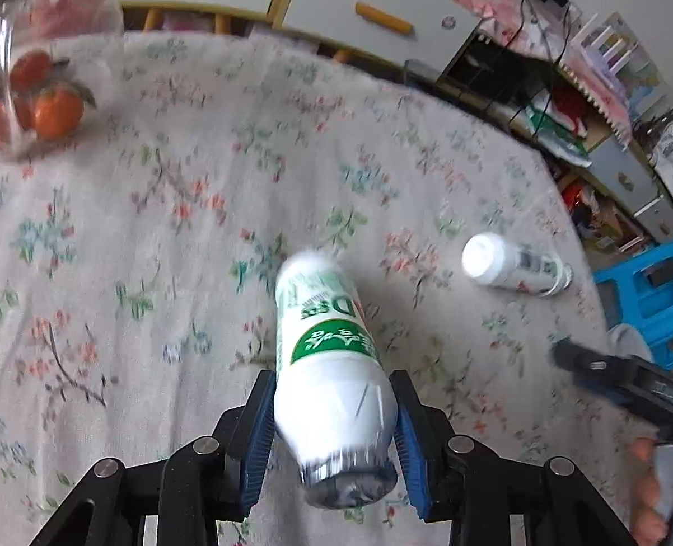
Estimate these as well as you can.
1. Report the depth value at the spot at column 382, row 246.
around 21.5 centimetres
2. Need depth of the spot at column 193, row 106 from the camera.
around 20.7 centimetres
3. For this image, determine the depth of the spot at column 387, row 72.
around 67.5 centimetres
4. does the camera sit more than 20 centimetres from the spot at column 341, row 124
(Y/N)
Y
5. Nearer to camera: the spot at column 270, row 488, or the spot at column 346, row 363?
the spot at column 346, row 363
